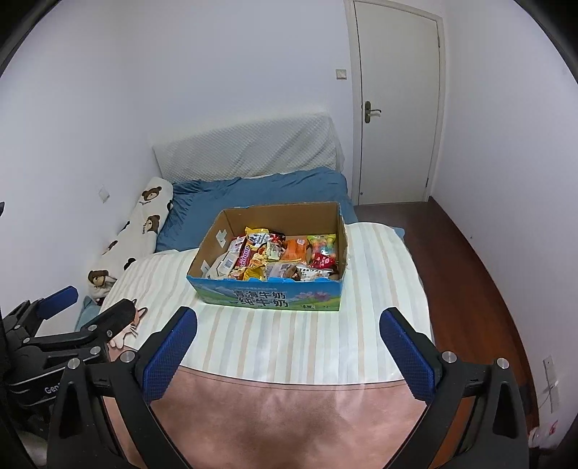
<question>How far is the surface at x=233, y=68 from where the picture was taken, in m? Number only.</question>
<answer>1.266</answer>
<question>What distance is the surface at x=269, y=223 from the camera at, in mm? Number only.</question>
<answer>640</answer>
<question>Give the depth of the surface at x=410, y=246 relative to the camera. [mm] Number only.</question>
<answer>1629</answer>
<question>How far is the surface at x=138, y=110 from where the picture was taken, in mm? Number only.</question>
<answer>1310</answer>
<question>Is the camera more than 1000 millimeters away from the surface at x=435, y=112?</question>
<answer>Yes.</answer>
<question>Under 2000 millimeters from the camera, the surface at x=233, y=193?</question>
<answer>Yes.</answer>
